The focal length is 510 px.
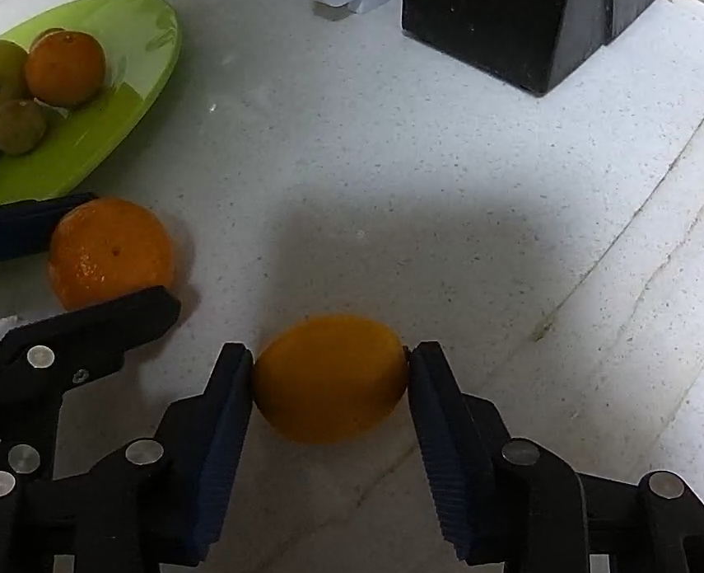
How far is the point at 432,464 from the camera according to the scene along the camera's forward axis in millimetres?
100

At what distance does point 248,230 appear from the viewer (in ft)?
0.568

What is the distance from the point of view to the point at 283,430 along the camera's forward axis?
0.396 ft

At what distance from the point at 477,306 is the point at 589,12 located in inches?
5.23

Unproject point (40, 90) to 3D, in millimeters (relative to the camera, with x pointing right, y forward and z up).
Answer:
(-152, 199, 91)

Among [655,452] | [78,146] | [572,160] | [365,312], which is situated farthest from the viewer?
[78,146]

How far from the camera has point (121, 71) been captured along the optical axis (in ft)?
0.735

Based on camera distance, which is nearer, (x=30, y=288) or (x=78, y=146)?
(x=30, y=288)

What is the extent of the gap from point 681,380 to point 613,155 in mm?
91

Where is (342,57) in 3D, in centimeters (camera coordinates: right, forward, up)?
(-0.4, 22.0, 10.7)

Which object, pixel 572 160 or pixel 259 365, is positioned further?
pixel 572 160

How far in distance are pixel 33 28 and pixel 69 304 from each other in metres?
0.256

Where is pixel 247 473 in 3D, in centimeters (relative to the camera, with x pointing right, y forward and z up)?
(-2.8, 13.0, -5.2)

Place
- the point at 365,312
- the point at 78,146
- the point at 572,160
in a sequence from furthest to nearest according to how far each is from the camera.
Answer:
the point at 78,146, the point at 572,160, the point at 365,312

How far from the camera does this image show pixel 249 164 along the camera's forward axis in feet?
0.625

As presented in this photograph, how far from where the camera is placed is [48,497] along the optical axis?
69 millimetres

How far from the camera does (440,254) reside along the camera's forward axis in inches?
6.27

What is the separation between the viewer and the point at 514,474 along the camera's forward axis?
7.7cm

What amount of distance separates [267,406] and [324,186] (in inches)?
3.50

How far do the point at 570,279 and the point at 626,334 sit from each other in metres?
0.025

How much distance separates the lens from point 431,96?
19.9 centimetres

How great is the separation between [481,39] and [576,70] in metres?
0.049

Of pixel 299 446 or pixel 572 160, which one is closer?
pixel 299 446
